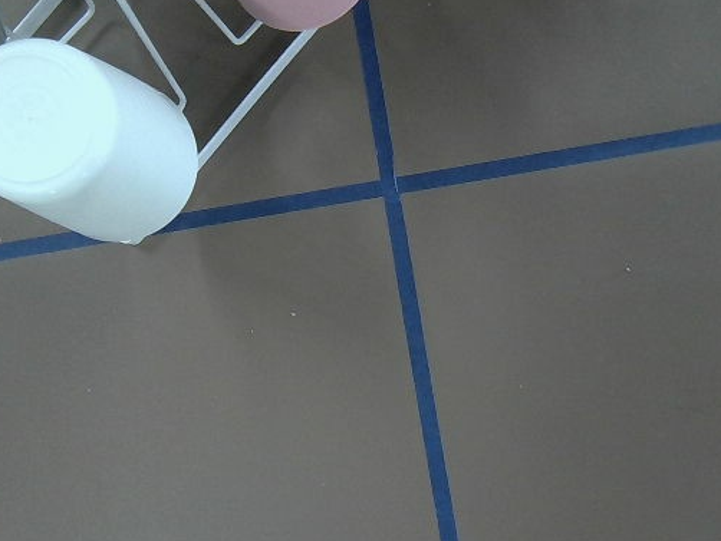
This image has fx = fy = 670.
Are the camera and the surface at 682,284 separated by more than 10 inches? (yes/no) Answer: Yes.
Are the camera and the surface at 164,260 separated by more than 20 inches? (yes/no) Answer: No.
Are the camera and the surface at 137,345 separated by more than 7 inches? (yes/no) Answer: Yes.
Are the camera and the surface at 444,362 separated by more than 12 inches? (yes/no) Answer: Yes.
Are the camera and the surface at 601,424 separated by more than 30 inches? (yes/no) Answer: No.
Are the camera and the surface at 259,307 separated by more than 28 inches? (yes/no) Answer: No.
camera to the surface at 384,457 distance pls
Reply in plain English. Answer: 15.0 inches.
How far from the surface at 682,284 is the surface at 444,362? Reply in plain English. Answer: Just about 5.6 inches.
